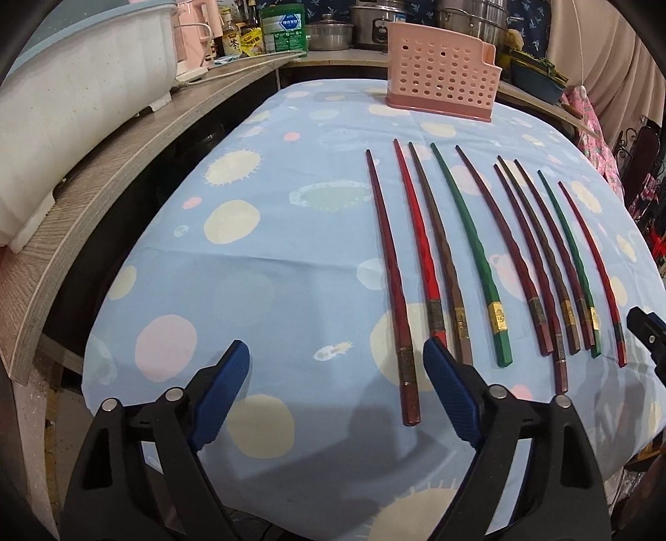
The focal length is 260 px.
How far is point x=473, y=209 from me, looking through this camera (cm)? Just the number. 18.9
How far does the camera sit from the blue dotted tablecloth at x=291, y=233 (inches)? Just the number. 7.0
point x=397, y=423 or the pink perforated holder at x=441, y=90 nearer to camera point x=397, y=423
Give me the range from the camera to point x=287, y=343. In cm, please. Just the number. 13.3
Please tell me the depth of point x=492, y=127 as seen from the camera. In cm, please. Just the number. 30.3
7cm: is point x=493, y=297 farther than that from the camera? yes
